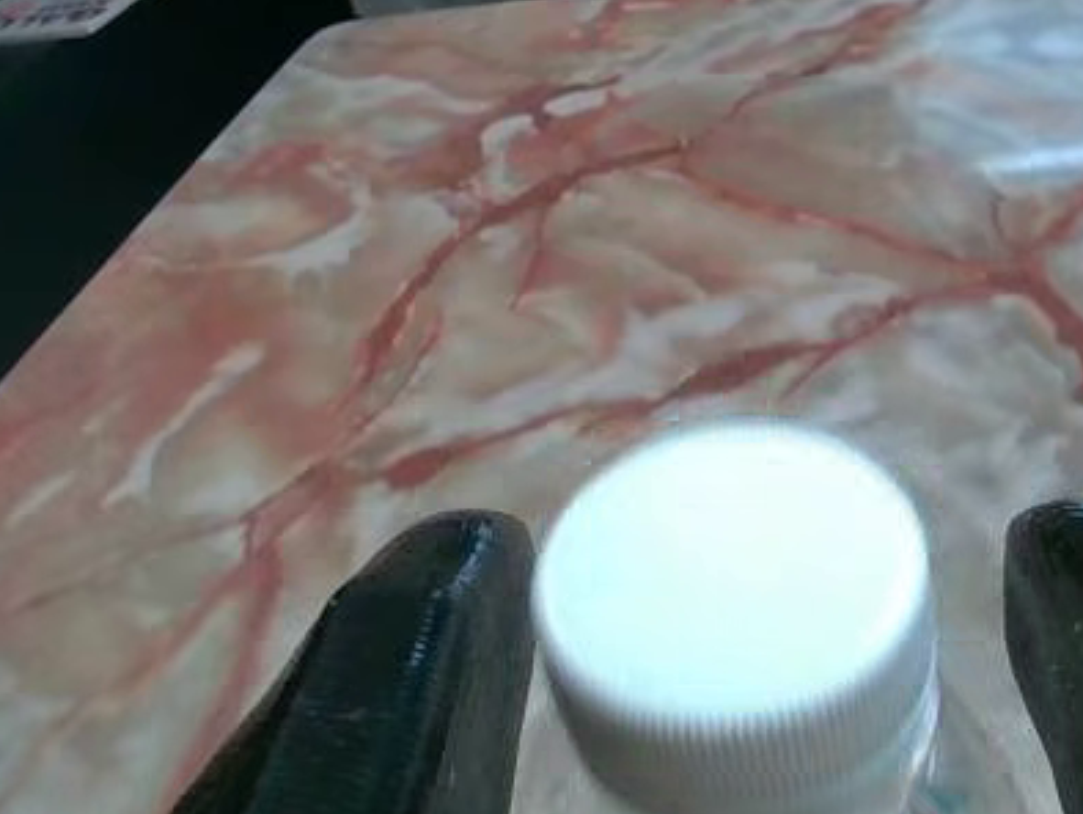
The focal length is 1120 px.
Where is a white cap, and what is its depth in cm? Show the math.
Pixel: (729, 587)
Edge pixels: (537, 627), (933, 627)
Apparent size = 933 − 537 = 396 px
True size ≈ 2.9 cm
Depth = focal length × true size / apparent size = 1120 × 2.9 / 396 = 8.2 cm
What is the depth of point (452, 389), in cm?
33.9
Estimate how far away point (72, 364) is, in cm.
38.5
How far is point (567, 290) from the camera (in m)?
0.372
